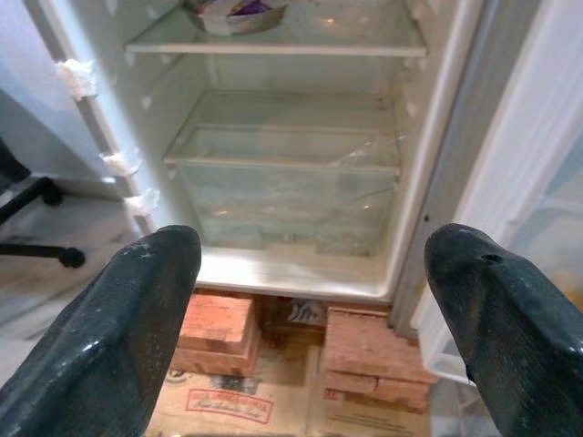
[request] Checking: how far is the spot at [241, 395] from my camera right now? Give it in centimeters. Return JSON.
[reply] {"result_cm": 76.2}
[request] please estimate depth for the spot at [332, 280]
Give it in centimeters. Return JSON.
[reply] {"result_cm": 67.4}
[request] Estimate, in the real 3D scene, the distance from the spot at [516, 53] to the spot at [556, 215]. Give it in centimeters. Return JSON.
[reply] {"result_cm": 13.5}
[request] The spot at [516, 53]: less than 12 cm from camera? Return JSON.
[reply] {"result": false}
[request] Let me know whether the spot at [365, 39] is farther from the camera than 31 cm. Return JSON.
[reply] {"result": true}
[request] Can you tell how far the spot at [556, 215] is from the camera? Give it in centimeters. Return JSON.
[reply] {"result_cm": 30.4}
